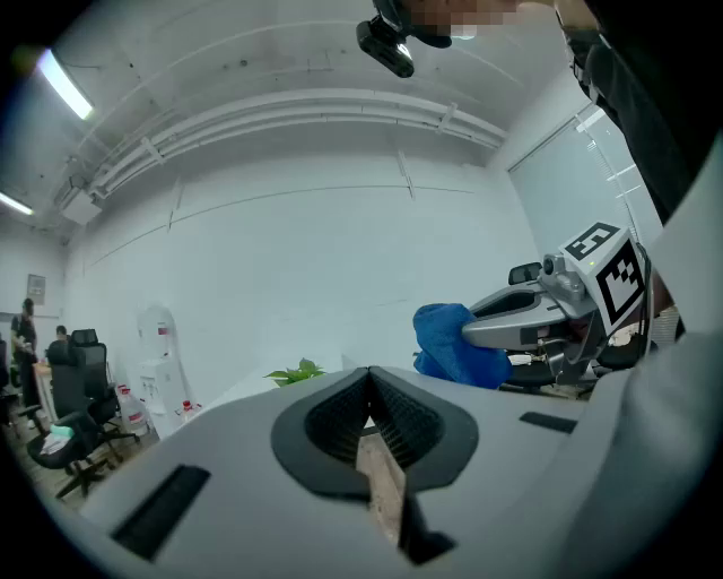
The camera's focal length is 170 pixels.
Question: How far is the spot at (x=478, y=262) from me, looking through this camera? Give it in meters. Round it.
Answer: The camera is 1.6 metres from the spot at (x=478, y=262).

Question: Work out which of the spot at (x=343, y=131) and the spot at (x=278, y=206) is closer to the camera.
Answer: The closer one is the spot at (x=278, y=206).

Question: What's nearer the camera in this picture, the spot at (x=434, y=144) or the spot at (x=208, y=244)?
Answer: The spot at (x=208, y=244) is nearer.

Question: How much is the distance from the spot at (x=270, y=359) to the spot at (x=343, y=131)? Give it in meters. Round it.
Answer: ~2.5 metres

